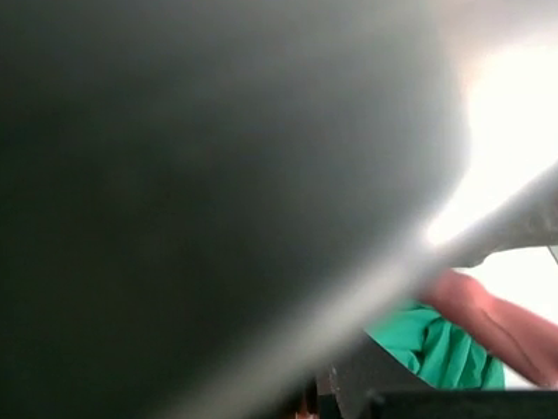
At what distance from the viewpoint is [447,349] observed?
54.6 centimetres

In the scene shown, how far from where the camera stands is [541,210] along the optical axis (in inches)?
15.29

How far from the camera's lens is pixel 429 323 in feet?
1.825

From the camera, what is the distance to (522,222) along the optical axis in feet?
1.337
